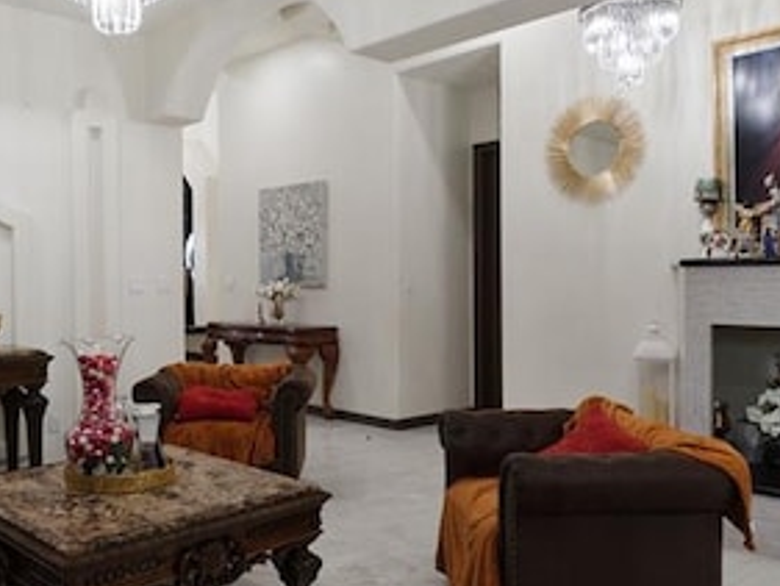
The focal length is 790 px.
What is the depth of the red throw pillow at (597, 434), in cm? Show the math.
Edges: (546, 448), (648, 448)
True size ≈ 37.2 cm
Apparent size = 648 - 546 = 102 px
Distance = focal length × true size / apparent size = 790 × 37.2 / 102 = 288.1 cm
